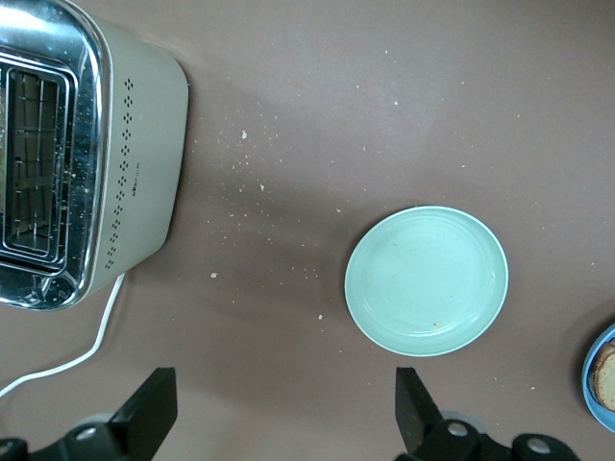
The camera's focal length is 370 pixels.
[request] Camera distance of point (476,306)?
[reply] 476 mm.
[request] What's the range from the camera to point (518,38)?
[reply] 404 mm.
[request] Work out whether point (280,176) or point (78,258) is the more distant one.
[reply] Point (280,176).
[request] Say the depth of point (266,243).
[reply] 477 mm.
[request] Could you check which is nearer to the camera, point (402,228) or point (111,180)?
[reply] Point (111,180).
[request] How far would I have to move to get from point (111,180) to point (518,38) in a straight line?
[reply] 437 mm.
